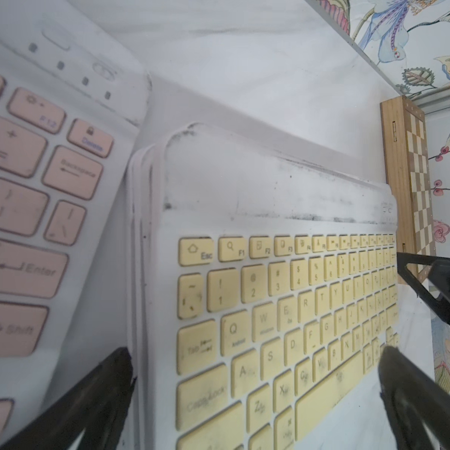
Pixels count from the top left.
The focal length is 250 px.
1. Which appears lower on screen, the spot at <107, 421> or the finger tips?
the spot at <107, 421>
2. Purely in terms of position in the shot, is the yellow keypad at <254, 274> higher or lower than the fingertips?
higher
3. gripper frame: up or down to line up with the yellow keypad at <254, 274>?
up
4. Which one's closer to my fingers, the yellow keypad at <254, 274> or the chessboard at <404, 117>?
the yellow keypad
